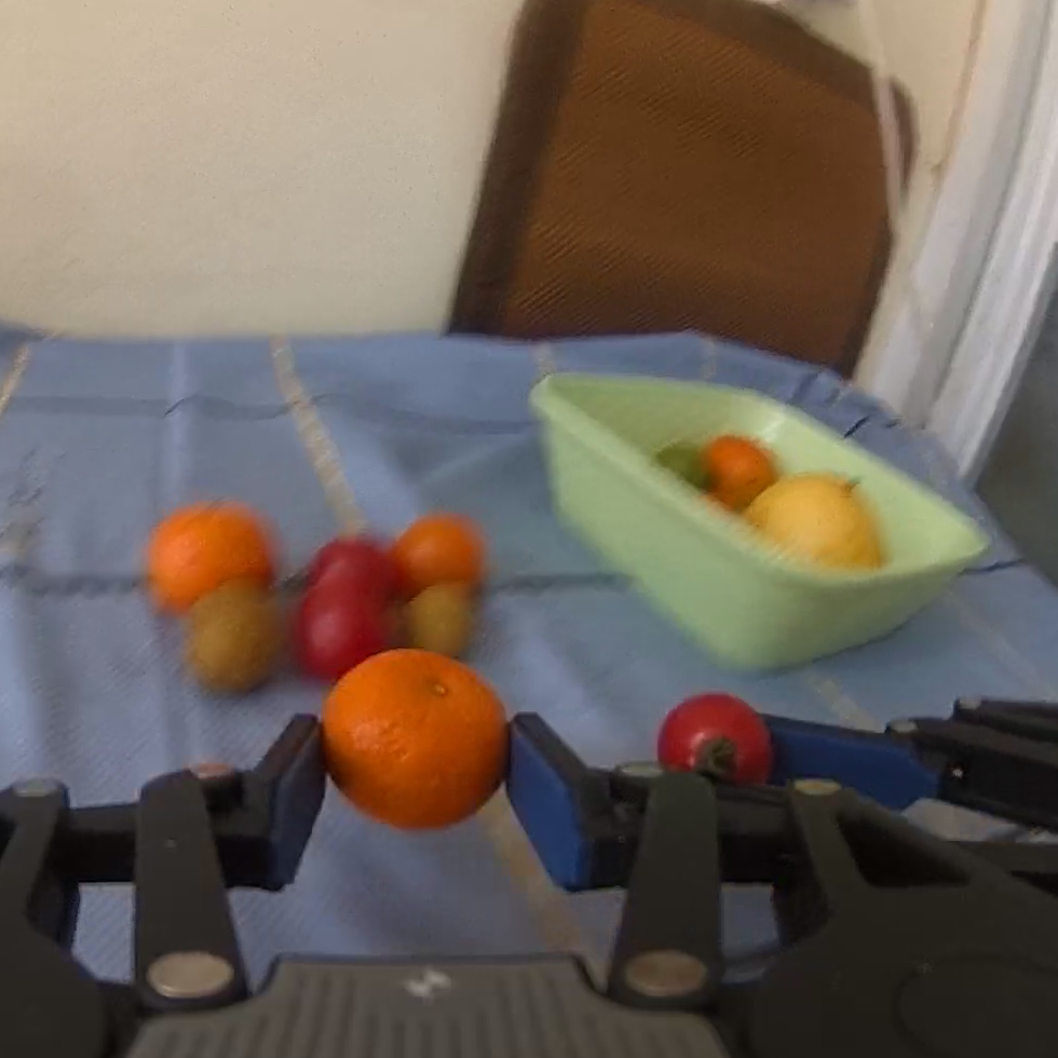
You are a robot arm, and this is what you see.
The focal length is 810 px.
> Measured against the brown fruit at (235, 621), does the orange at (416, 732) sit left or right in the frame?
(a) left
(b) right
b
> Which side of the image would the orange at (416, 732) move toward on its way to the light green basket at (758, 606), the left or the right?
(a) left
(b) right
b
> Does sliding the orange at (416, 732) across to the light green basket at (758, 606) bring it closer to the camera or take it farther from the camera?
(a) closer
(b) farther
b
> To end up at the brown fruit at (235, 621), does the orange at (416, 732) have to move farther from the camera or closer to it?
(a) closer
(b) farther
b
> Does the brown fruit at (235, 621) measure less than 0.05 m in width?
(a) Yes
(b) No
a
